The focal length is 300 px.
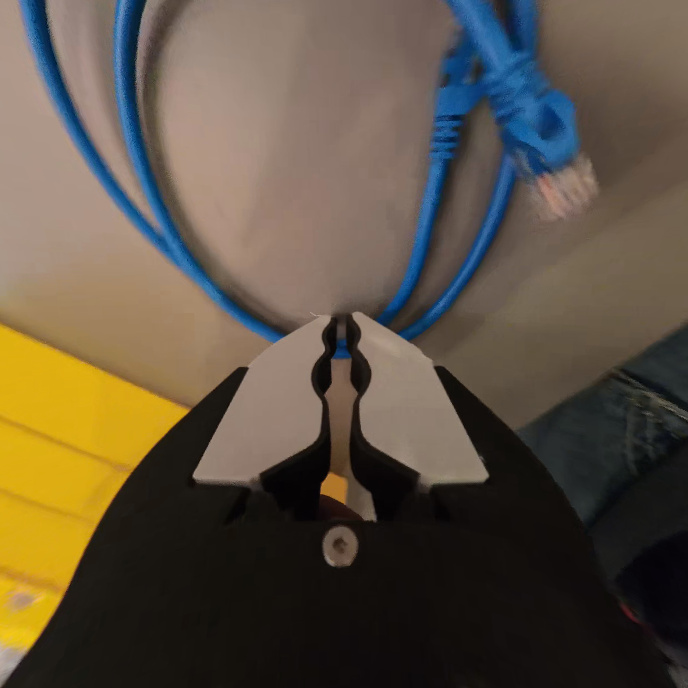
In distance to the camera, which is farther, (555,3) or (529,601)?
(555,3)

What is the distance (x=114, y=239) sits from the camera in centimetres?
13.9

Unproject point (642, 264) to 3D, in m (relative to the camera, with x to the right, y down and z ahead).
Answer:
(0.111, -0.030, 0.111)

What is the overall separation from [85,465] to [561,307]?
237 millimetres

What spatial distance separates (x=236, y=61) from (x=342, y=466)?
0.221 metres

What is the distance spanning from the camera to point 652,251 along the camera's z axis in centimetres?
10.8

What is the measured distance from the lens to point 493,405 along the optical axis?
0.162m

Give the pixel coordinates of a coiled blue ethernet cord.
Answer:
(142, 166)

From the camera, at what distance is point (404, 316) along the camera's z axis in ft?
0.458

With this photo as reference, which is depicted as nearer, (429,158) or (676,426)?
(429,158)

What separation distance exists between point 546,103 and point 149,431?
227mm

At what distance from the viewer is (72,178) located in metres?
0.125

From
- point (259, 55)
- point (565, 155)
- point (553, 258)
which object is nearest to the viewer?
point (565, 155)

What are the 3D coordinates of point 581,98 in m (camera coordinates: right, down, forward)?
(0.070, -0.073, 0.087)

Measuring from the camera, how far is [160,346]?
0.575 feet

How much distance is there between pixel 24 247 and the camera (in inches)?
5.86

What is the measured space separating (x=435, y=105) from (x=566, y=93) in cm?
3.7

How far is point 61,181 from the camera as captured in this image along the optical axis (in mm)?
126
